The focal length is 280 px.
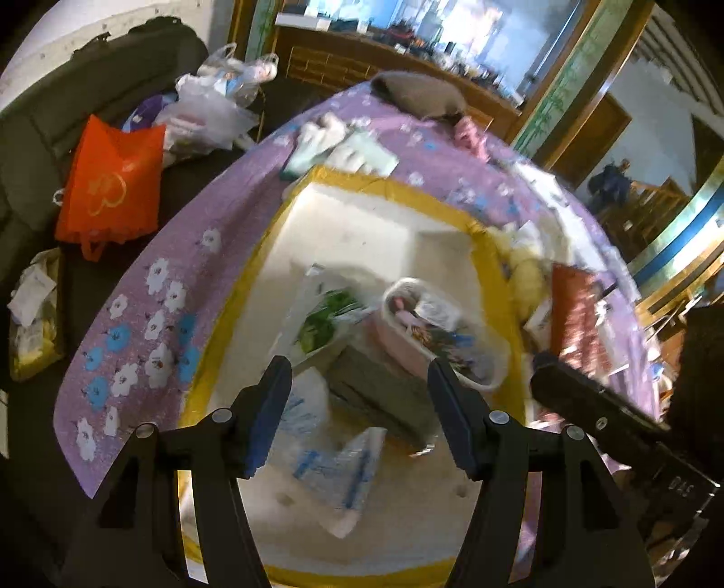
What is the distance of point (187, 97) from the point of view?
47.7 cm

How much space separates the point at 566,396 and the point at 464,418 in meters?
0.056

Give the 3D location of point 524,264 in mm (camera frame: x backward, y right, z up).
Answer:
(-250, 170, 32)

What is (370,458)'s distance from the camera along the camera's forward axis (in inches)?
5.03

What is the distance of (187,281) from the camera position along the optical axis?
16.0cm

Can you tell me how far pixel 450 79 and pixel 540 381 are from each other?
121.8 cm

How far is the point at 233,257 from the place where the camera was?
0.606 ft

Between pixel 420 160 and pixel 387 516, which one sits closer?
pixel 387 516

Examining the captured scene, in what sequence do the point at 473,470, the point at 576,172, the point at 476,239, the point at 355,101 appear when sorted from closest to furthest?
1. the point at 473,470
2. the point at 476,239
3. the point at 355,101
4. the point at 576,172

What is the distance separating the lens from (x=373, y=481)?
0.458ft

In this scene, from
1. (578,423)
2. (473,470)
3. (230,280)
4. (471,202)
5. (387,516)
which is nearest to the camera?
(473,470)

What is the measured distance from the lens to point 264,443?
3.01 inches

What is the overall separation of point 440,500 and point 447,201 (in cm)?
32.9

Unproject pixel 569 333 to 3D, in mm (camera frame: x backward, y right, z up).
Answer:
(-206, 198, -35)

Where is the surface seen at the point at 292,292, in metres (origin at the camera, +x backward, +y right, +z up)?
(-0.191, -0.046, 0.003)

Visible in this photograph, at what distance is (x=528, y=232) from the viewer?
328mm

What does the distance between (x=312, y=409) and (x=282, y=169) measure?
0.224 meters

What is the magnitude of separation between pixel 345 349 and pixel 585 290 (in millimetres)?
250

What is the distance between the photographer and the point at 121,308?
142mm

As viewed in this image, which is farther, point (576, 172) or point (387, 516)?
point (576, 172)

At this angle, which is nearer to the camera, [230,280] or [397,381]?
[397,381]

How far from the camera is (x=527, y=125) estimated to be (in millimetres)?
1009

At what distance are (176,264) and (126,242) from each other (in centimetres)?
50.1
